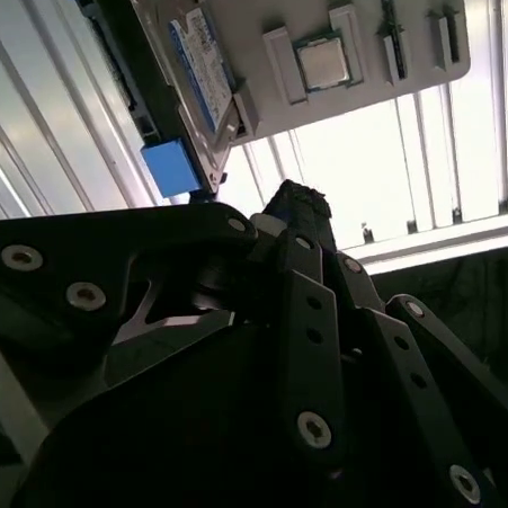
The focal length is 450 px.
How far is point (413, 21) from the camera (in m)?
0.308
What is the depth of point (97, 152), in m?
0.384
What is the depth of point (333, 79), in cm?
32.3
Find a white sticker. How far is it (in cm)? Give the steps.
Position in the image: (198, 52)
Endpoints: (186, 20), (224, 114)
Span in pixels = sqrt((224 - 186)^2 + (114 - 20)^2) = 101 px
Real span ≈ 5.6 cm
Depth = focal length * real span / span in pixels = 450 * 5.6 / 101 = 25.0 cm
